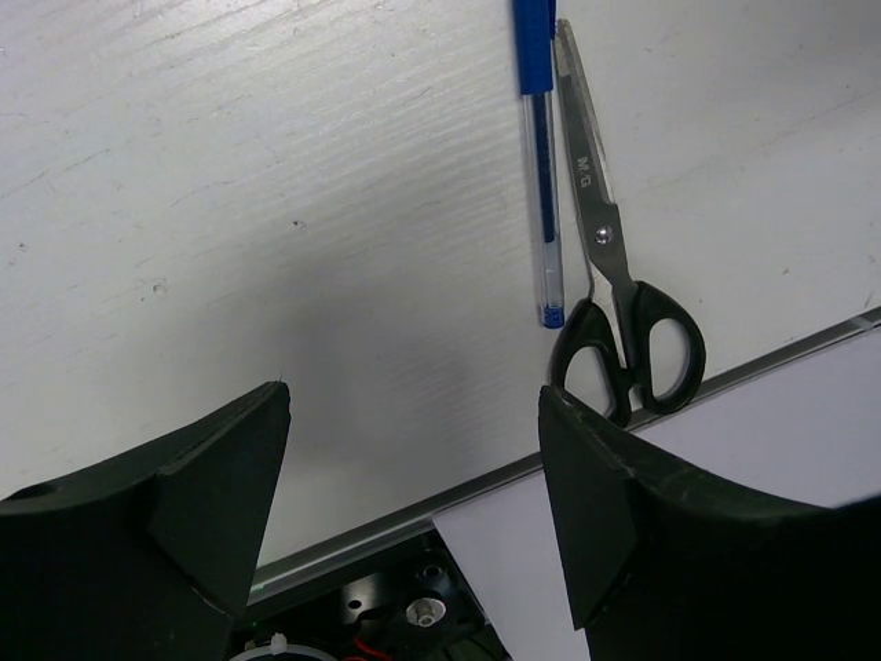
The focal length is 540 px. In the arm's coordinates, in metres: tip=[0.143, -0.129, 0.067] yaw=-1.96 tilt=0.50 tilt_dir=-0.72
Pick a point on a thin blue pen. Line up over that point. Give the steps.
Thin blue pen: at (541, 165)
Spot straight below the gripper: (389, 318)
Error right in the picture ≈ 0.052 m
Error up in the picture ≈ 0.054 m
Picture right, in the arm's axes = (cos(yaw), sin(yaw)) = (cos(-1.96), sin(-1.96)) = (-0.379, -0.925)
Picture up, in the arm's axes = (-sin(yaw), cos(yaw)) = (0.925, -0.379)
Move = error right * picture right + error up * picture up = 0.052 * (-0.379, -0.925) + 0.054 * (0.925, -0.379) = (0.030, -0.069) m
Target = tip + move = (0.143, -0.129) + (0.030, -0.069) = (0.173, -0.198) m
Length of the move = sqrt(0.030^2 + (-0.069)^2) = 0.075 m
Lined up before moving (within 0.02 m)? 0.075 >= 0.02, so no
